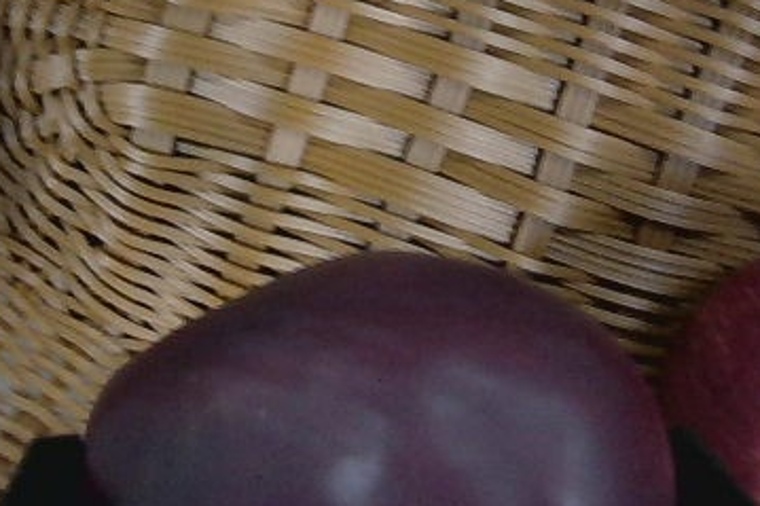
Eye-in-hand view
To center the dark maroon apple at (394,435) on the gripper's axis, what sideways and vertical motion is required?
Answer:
Right: 3 mm, up: 19 mm
